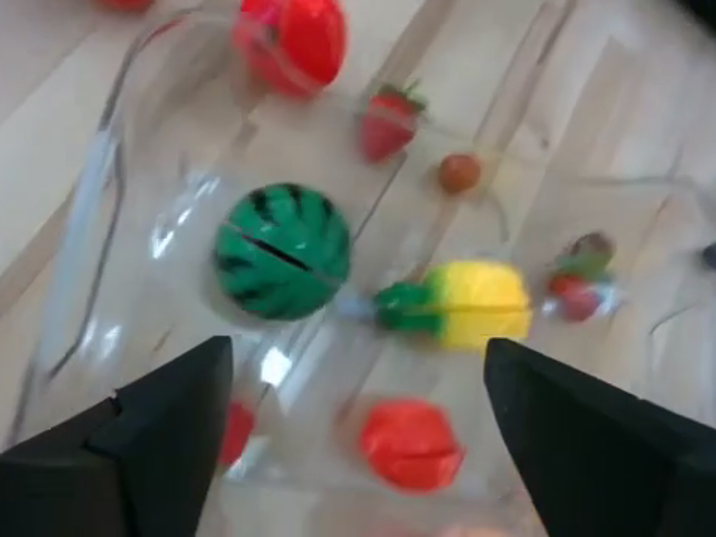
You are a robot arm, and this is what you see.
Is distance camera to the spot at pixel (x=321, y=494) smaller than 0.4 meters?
Yes.

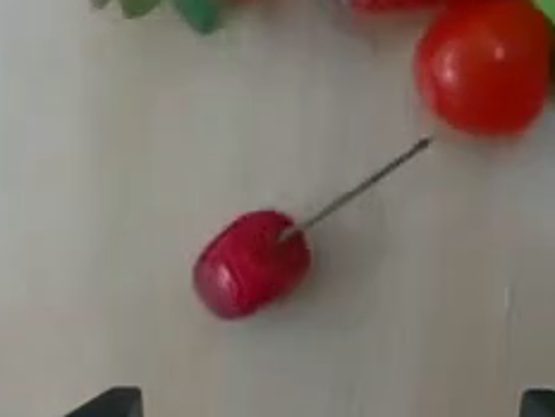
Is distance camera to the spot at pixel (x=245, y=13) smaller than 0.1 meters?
No.

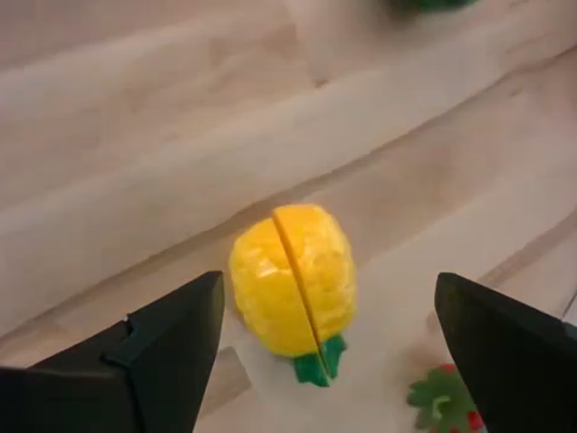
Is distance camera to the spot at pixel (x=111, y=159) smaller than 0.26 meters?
Yes.

